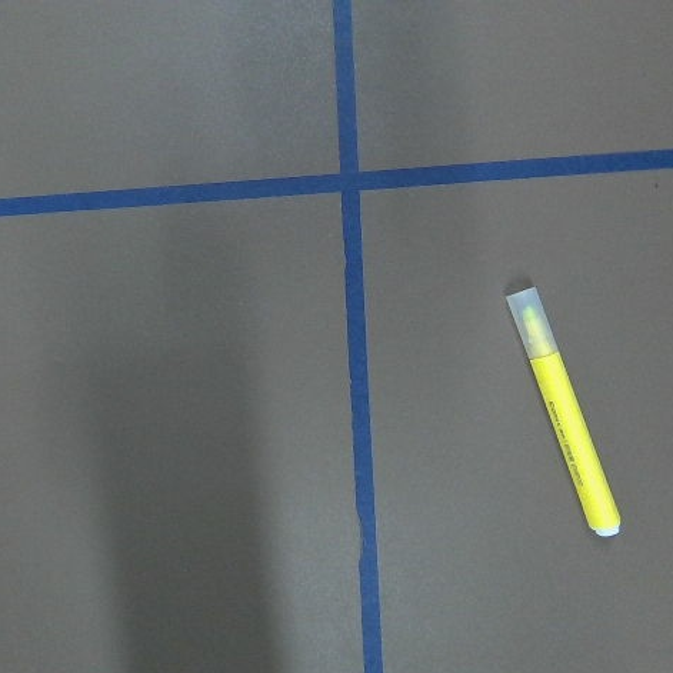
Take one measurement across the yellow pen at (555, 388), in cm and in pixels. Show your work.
Actual size ~ 13.4 cm
Endpoints: (520, 291), (609, 535)
Apparent size = sqrt((609 - 520)**2 + (535 - 291)**2) = 260 px
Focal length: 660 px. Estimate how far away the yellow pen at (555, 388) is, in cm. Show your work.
Distance from the camera = focal length * actual size / apparent size = 660 * 13.4 / 260 = 34.0 cm
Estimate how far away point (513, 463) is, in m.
0.354
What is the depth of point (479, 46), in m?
0.355
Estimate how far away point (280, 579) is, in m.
0.364
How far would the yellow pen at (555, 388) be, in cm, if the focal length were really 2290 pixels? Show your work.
Distance from the camera = focal length * actual size / apparent size = 2290 * 13.4 / 260 = 118.0 cm
